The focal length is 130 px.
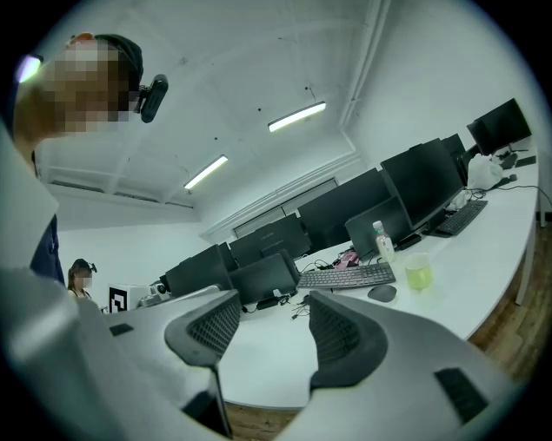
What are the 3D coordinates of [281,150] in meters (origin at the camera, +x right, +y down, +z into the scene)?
(0.136, -1.865, 3.264)

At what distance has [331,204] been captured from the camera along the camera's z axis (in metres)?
0.841

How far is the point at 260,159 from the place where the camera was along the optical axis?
3.383m

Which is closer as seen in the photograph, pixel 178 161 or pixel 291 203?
pixel 178 161

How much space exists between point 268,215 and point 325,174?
6.178 ft

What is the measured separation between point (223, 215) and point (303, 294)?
11.376 ft

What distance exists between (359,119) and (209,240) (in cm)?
519.6

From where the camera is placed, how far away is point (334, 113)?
264.9cm

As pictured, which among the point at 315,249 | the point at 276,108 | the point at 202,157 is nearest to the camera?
the point at 315,249

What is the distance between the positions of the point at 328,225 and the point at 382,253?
401mm

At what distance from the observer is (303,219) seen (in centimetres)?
96.1

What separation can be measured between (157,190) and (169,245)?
149.6cm

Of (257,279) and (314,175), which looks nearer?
(257,279)

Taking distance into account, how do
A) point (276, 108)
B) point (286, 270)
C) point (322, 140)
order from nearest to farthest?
point (286, 270) → point (276, 108) → point (322, 140)

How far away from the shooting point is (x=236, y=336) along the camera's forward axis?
1.511ft

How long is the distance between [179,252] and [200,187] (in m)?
1.906

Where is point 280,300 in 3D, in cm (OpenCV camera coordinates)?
(2.3, 43.3, 63.6)

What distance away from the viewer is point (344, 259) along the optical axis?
709mm

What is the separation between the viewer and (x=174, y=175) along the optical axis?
2618mm

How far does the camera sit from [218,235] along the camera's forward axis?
12.602 ft

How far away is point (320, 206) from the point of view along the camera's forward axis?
2.900 ft

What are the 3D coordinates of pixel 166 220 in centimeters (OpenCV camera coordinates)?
(-274.8, -3.7, 273.4)
